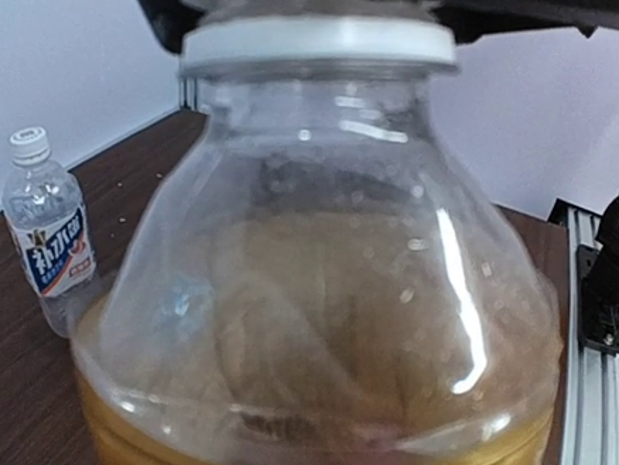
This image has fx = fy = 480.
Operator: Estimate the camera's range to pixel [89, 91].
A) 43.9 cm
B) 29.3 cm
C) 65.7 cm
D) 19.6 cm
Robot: C)
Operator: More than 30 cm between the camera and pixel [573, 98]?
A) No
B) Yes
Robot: B)
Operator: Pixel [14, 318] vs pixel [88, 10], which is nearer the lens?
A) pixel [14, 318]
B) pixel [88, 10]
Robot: A)
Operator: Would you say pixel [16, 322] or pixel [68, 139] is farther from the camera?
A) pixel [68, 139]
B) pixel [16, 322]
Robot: A)
